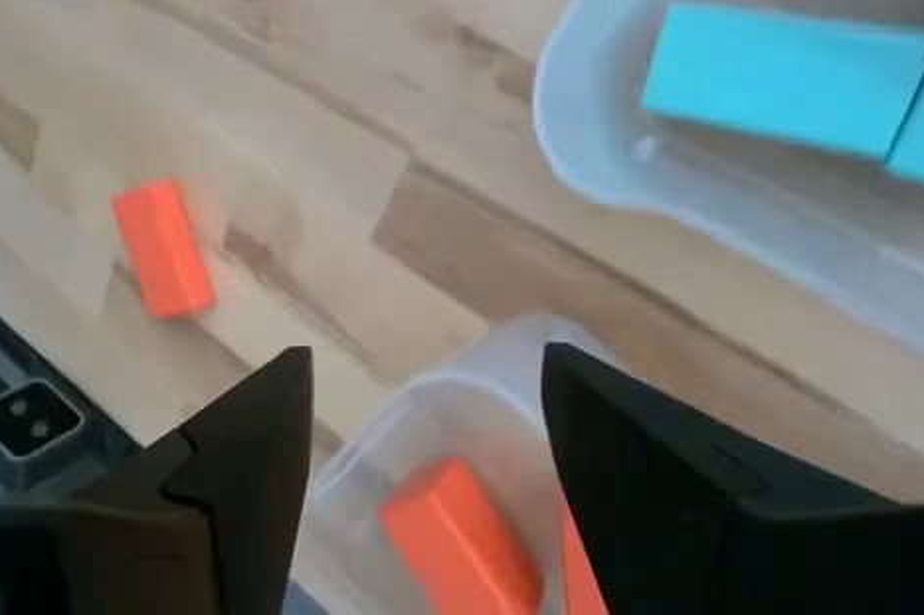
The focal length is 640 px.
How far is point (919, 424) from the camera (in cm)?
18.7
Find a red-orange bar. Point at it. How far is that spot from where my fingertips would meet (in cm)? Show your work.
Where the fingertips would meet: pixel (436, 368), depth ≈ 10.9 cm
Red-orange bar: pixel (175, 285), depth ≈ 29.2 cm
Forward = object depth - fingertip depth = 29.2 - 10.9 = 18.3 cm
Right of the fingertips ≈ -10.1 cm
Down from the fingertips ≈ -0.6 cm
Distance = √(forward² + right² + down²) = √(18.3² + (-10.1)² + (-0.6)²) = 20.9 cm
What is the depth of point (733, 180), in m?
0.195
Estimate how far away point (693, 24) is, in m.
0.173
